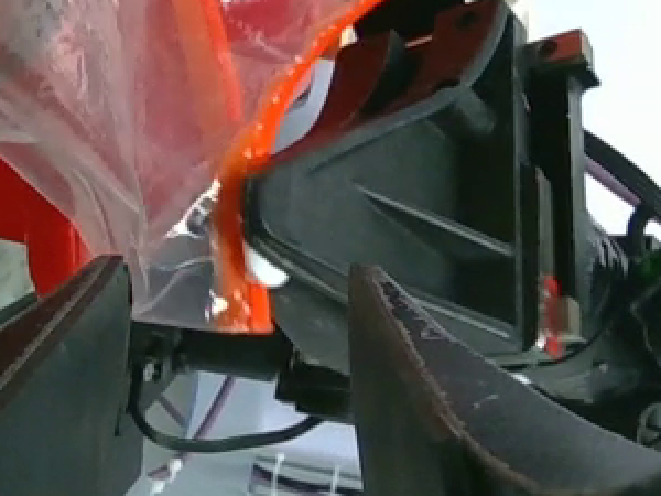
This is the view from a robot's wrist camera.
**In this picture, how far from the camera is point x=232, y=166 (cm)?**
~16.1 cm.

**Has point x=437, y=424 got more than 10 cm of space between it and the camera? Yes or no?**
No.

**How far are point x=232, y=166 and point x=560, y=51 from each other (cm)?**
~12.0 cm.

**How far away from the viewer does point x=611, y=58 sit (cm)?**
~72.7 cm.

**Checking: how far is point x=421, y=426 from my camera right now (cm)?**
~8.2 cm.

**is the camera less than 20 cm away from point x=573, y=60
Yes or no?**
No.

